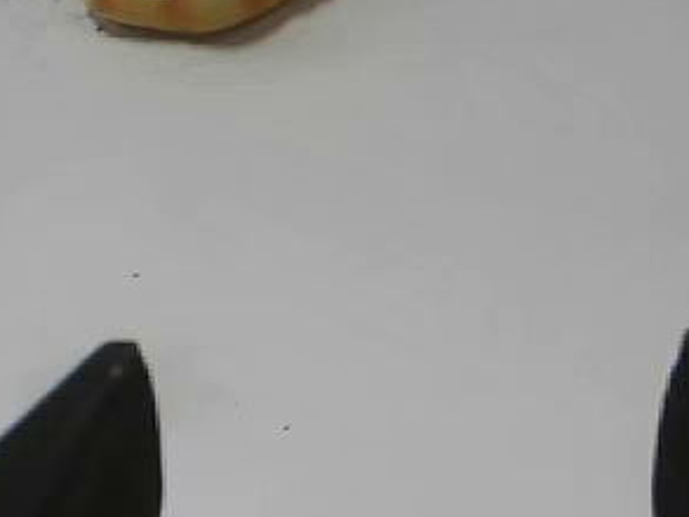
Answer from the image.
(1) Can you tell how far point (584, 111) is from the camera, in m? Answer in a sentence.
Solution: In camera coordinates, point (584, 111) has a depth of 0.374 m.
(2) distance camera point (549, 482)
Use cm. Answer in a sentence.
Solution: From the viewpoint of this photo, point (549, 482) is 30.3 cm away.
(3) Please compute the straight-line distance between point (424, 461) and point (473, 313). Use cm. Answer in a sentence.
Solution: Between point (424, 461) and point (473, 313), the distance is 4.7 cm.
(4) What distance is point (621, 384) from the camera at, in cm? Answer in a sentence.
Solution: Point (621, 384) is at a depth of 31.6 cm.
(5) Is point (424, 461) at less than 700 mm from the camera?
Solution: Yep
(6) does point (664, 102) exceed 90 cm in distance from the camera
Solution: Nope
